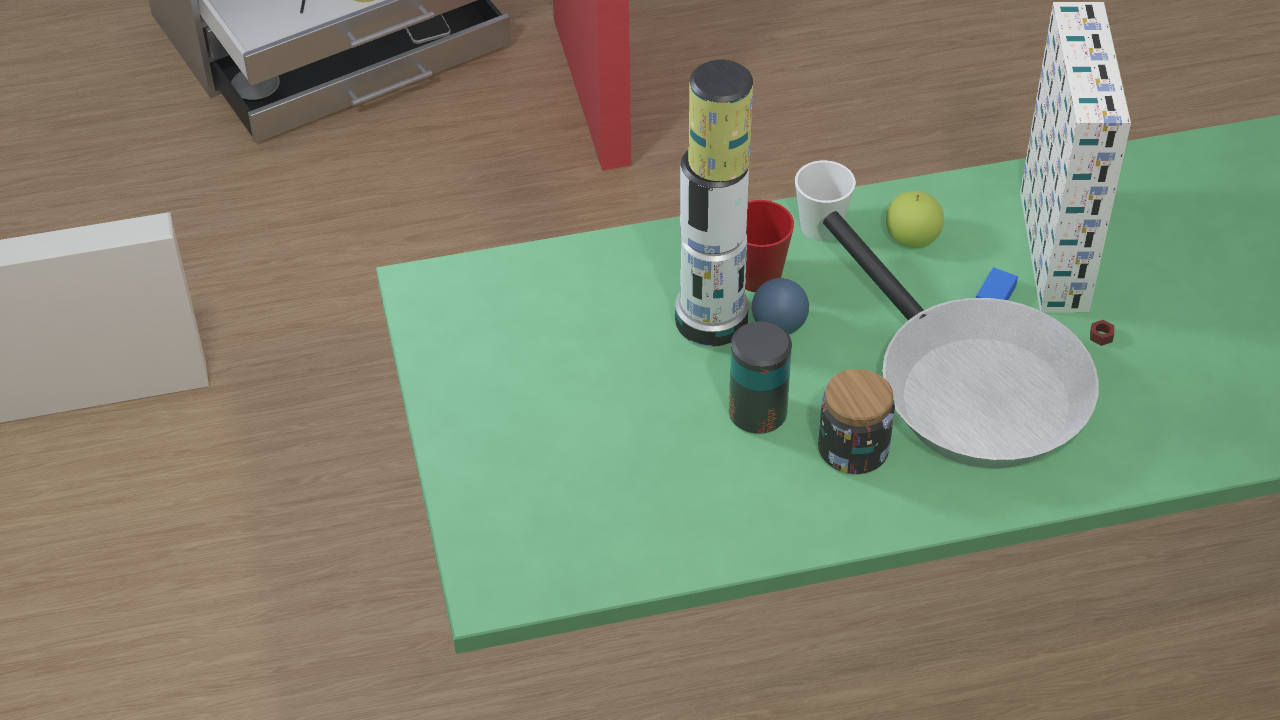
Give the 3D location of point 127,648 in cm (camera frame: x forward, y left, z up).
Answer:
(320.6, 76.0, -42.8)

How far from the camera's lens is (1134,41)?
410.1 centimetres

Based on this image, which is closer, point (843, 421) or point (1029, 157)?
point (843, 421)

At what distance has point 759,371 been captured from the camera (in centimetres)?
233.7

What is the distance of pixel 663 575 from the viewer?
2293 millimetres

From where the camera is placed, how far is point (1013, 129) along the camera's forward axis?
3.941 meters

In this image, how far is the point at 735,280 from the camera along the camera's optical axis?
2439 millimetres

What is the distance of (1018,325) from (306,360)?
57.88 inches

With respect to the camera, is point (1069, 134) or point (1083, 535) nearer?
point (1069, 134)

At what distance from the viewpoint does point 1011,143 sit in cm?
391.6

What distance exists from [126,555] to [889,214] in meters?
1.394

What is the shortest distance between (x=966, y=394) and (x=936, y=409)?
0.042 metres

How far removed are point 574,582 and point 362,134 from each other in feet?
6.006

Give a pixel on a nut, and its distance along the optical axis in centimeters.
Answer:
(1102,328), 251.5 centimeters

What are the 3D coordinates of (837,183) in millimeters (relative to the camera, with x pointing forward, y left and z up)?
(2614, -239, 213)

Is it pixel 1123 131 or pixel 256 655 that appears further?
pixel 256 655

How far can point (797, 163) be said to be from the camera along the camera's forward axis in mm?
3885

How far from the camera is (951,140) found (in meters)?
3.923
